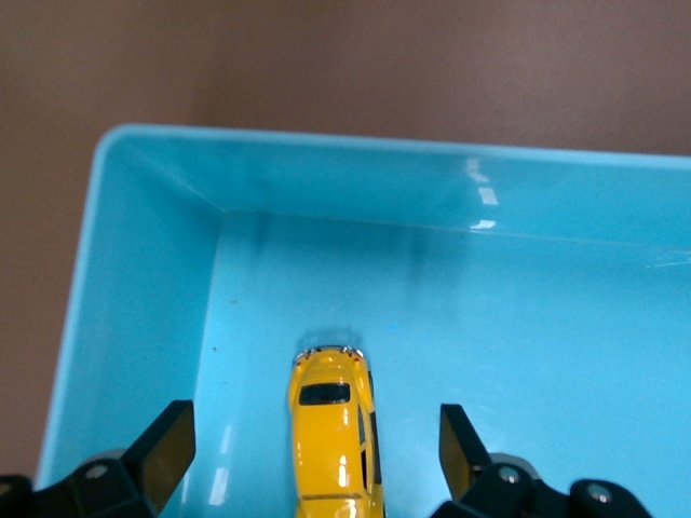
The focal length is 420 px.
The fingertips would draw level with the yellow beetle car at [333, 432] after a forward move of 4 centimetres.
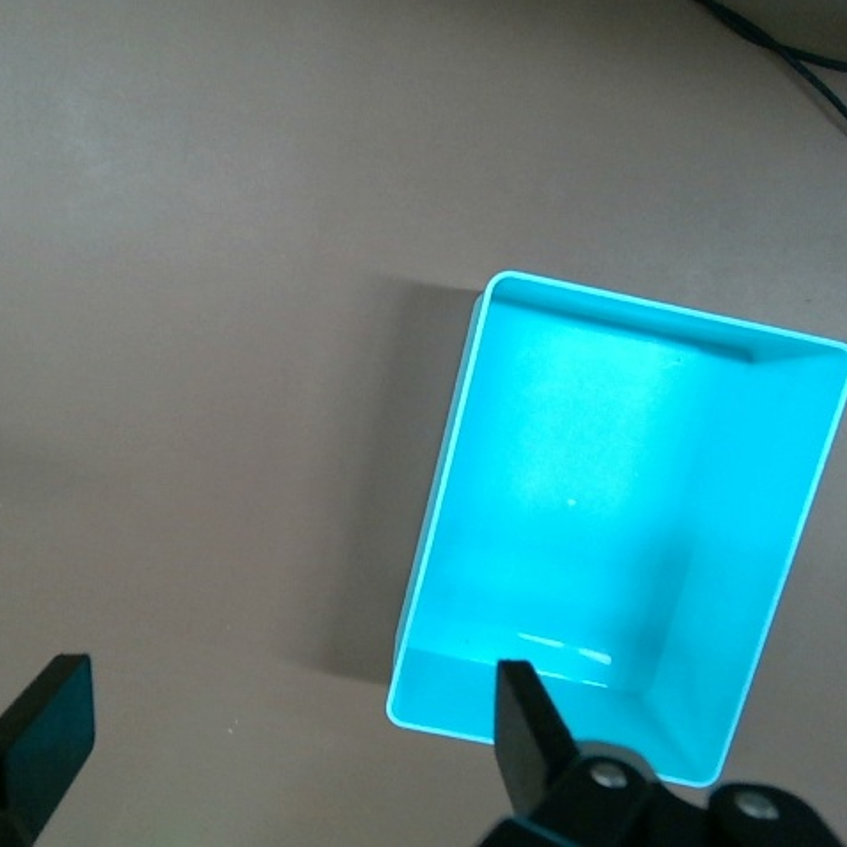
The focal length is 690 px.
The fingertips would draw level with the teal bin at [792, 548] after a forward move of 27 centimetres.
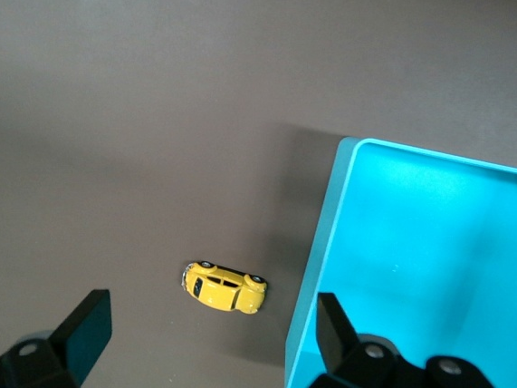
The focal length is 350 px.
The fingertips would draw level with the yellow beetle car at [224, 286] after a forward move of 26 centimetres.
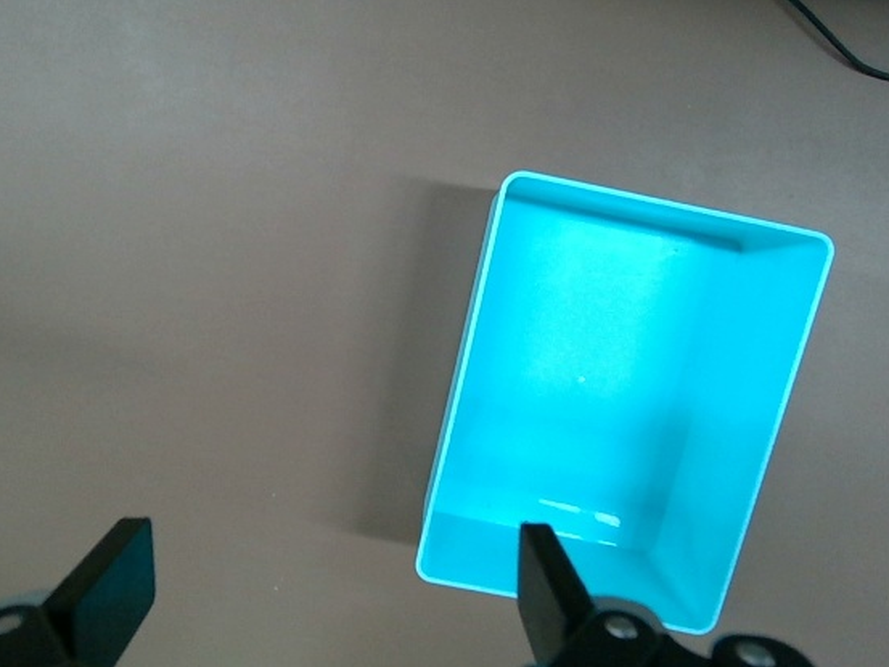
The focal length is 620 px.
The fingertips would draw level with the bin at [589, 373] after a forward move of 39 centimetres.
